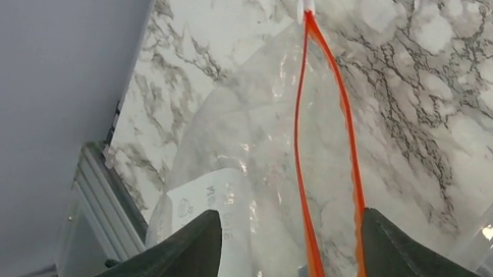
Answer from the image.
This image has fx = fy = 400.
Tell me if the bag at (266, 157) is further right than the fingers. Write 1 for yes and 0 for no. 0
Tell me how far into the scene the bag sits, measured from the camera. about 342 mm
